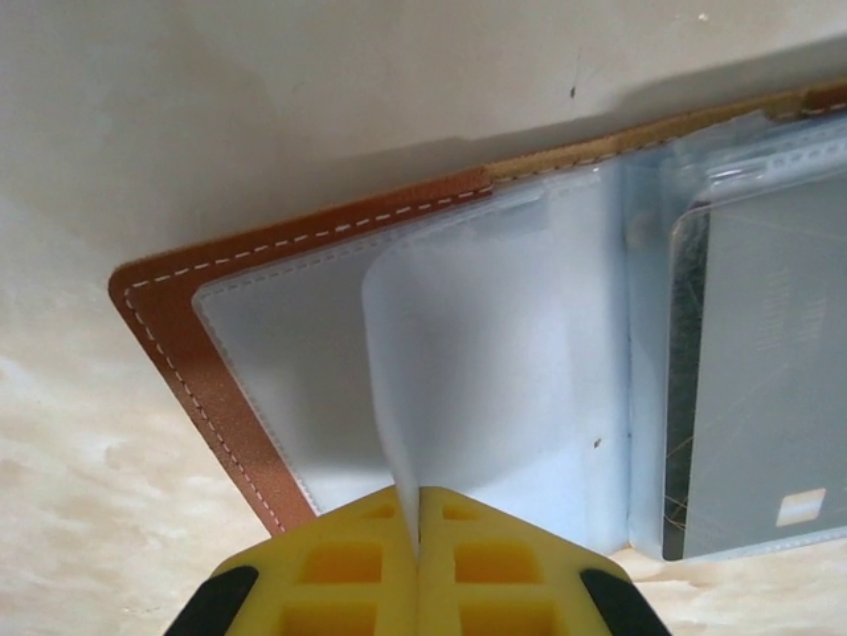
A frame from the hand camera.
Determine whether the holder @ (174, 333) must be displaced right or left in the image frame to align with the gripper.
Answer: right
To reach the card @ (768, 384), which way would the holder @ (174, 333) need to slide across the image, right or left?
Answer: right
